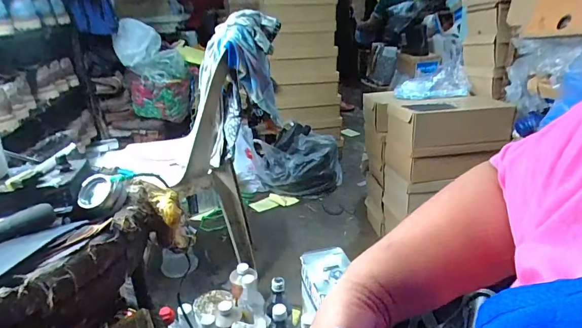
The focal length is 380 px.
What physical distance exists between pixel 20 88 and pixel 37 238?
922mm

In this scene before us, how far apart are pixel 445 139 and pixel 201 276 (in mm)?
853

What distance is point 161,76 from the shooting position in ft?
5.492

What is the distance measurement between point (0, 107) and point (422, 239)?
3.507ft

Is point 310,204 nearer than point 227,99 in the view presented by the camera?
No

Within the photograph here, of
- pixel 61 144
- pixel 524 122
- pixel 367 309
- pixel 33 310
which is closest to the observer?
pixel 367 309

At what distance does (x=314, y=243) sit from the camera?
144.0cm

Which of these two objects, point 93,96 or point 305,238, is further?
point 93,96

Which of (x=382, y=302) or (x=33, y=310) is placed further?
(x=33, y=310)

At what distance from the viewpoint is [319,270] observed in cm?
88.0

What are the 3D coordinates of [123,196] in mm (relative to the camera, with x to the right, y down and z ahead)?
(-221, 43, 501)

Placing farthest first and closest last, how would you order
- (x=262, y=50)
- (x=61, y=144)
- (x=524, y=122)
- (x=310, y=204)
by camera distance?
(x=310, y=204) → (x=61, y=144) → (x=524, y=122) → (x=262, y=50)

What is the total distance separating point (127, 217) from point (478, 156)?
99.7cm

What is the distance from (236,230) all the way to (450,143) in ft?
2.155

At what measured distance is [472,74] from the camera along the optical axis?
50.41 inches

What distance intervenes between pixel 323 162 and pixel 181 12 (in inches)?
61.40

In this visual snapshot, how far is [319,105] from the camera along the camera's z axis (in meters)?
1.938

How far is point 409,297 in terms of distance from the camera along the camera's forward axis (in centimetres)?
31.1

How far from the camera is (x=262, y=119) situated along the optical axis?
1028mm

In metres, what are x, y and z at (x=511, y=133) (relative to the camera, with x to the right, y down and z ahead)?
(0.643, -0.089, 1.109)

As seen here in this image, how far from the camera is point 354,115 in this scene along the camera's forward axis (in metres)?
2.762

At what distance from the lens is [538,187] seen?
0.887 feet

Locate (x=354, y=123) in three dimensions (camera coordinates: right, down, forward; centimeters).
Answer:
(43.5, -28.1, 262.0)
